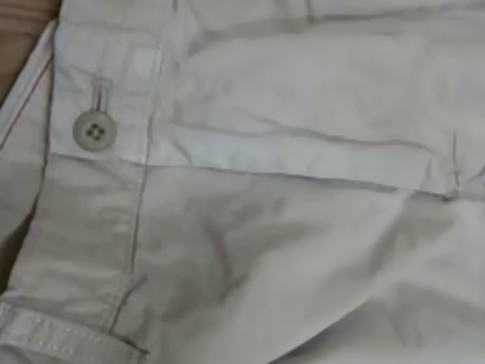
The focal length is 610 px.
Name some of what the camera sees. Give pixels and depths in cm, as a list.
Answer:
- buttoned waistband (94, 131): 25.5 cm

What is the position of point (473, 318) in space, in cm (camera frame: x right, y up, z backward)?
(11.1, -6.6, -28.9)

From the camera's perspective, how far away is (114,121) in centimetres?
25.7

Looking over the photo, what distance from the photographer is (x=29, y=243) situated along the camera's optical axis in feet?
0.799

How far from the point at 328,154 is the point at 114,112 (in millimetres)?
97

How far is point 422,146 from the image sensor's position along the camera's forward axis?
0.295 meters

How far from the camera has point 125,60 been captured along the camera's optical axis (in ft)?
0.840

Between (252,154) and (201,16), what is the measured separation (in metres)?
0.066

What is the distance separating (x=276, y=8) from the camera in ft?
0.917

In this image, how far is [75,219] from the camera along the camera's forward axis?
0.252 metres

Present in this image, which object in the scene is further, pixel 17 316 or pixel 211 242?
pixel 211 242

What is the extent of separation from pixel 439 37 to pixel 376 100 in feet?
0.169

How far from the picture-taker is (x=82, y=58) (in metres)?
0.253

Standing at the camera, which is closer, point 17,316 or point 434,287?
point 17,316

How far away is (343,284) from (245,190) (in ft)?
0.197

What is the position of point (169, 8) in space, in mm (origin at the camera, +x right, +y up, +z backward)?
(-31, 75, -262)

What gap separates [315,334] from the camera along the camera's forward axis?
26.0 centimetres

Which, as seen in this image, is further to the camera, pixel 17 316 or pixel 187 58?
pixel 187 58
